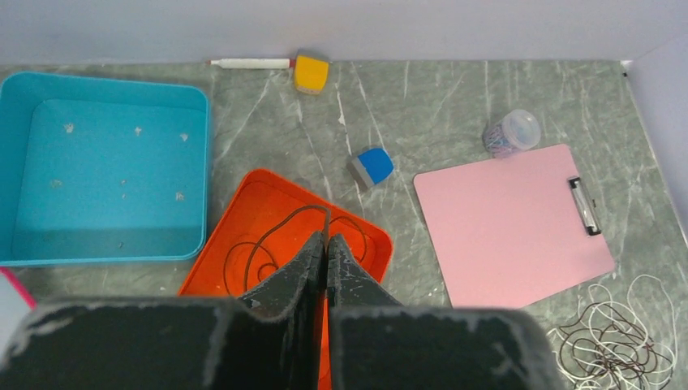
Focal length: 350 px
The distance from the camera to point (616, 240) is 57.5 cm.
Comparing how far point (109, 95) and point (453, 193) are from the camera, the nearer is point (109, 95).
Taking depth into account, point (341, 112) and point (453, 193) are 19.7 cm apart.
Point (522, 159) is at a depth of 55.7 cm.
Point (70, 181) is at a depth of 37.1 cm.
